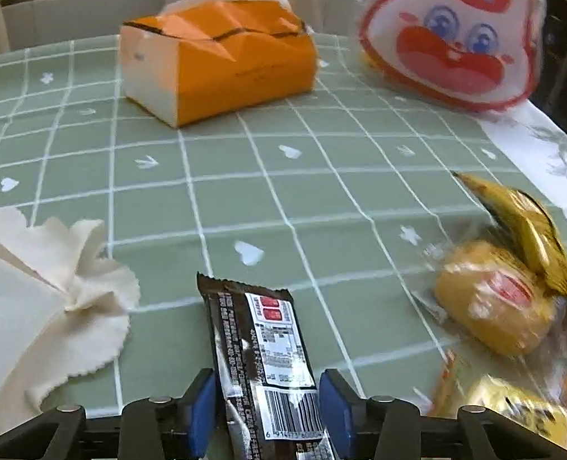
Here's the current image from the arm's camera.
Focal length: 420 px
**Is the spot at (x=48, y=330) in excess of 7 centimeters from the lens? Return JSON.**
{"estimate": true}

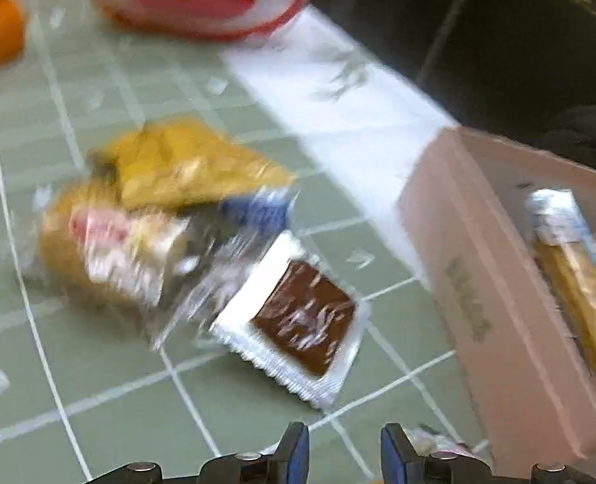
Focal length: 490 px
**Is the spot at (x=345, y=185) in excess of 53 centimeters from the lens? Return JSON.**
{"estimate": false}

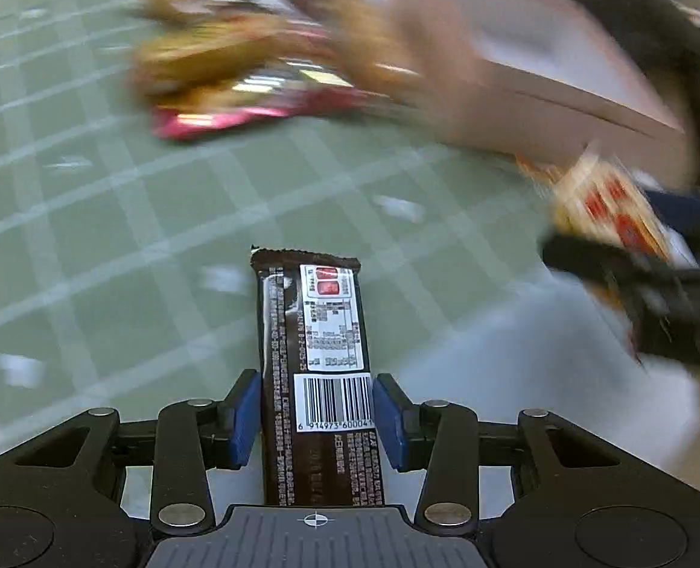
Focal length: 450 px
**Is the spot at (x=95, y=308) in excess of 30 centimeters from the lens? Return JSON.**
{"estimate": false}

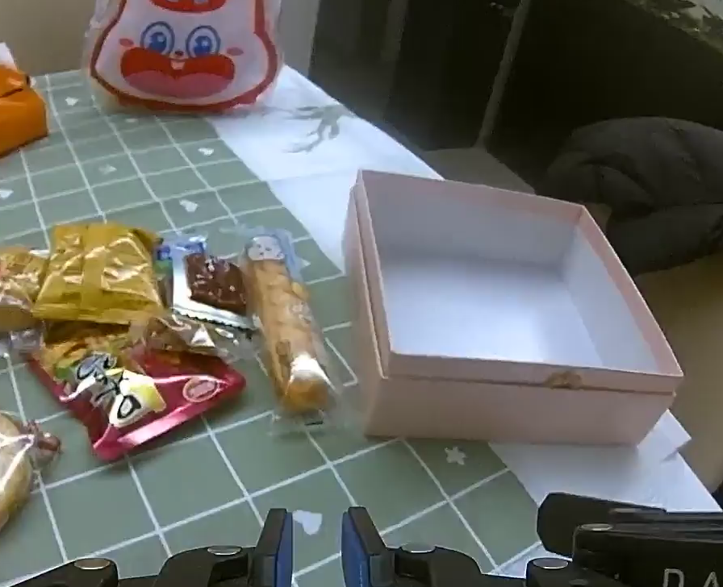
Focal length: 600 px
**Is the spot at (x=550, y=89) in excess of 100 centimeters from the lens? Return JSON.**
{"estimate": true}

